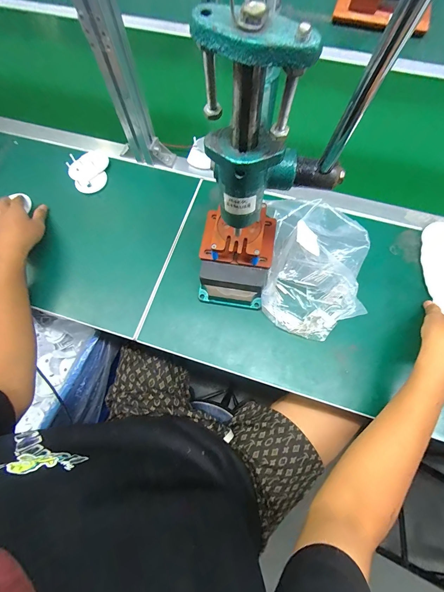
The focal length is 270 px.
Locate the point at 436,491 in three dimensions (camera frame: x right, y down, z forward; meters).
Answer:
(0.798, 0.727, 0.988)

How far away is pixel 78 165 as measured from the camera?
54.2 centimetres

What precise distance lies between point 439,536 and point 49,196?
1554 millimetres

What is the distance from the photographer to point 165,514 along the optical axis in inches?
9.91

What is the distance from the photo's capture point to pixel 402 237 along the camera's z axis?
481 mm

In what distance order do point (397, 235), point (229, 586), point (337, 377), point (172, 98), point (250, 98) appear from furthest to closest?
1. point (172, 98)
2. point (397, 235)
3. point (337, 377)
4. point (229, 586)
5. point (250, 98)

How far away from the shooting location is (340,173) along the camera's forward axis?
0.852ft

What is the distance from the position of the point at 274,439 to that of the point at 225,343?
0.831 ft

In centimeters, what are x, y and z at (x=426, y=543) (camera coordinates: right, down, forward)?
(72.1, 87.0, 93.4)

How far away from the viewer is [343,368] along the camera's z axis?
0.41 meters

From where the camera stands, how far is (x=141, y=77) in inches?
25.21

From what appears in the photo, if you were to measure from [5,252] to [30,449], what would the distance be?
0.32 metres

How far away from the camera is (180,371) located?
637 millimetres

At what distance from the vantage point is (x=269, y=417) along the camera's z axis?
1.903 feet

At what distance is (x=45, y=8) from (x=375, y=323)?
107.4cm

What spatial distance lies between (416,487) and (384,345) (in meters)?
1.02

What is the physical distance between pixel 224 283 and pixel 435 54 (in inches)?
32.65

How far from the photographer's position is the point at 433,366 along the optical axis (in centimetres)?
33.8

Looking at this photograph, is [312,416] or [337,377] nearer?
[337,377]

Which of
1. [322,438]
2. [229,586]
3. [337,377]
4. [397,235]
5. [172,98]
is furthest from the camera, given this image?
[172,98]

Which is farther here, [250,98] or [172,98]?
[172,98]

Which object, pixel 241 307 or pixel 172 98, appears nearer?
pixel 241 307

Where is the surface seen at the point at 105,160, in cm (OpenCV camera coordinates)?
(-24.0, -27.9, 54.7)
